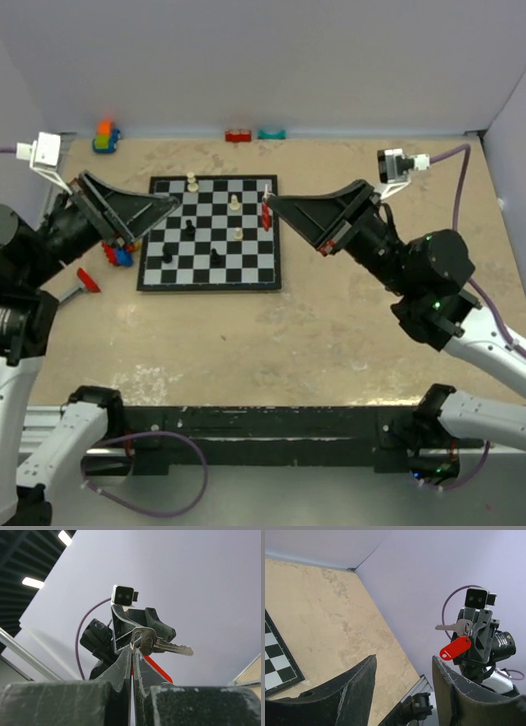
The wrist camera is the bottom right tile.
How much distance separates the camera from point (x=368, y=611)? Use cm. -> Roughly 93.3 cm.
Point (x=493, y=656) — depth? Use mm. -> The camera is 369 mm from point (x=493, y=656).
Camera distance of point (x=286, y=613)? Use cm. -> Roughly 60.3 cm.
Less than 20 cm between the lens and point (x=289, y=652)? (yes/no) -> no
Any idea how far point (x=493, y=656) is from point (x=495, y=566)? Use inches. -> Straight line: 20.8 in.
